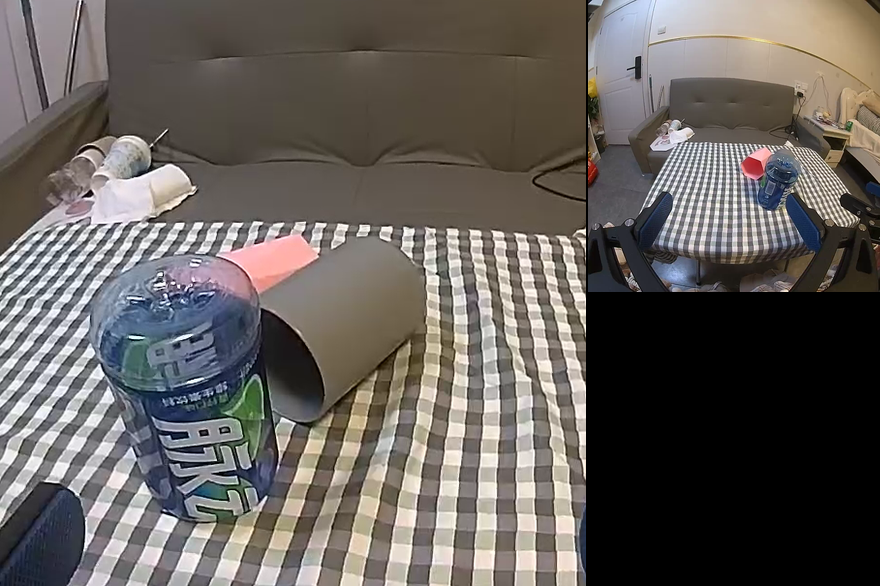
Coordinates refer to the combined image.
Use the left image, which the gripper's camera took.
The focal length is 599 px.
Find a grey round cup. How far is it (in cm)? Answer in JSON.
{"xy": [345, 327], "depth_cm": 29.9}
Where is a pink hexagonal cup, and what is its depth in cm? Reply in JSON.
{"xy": [272, 260], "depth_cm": 36.4}
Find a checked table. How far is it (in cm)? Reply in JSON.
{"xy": [479, 443], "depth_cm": 30.2}
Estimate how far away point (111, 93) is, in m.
1.212
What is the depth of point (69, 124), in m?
1.134
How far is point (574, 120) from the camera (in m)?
1.071
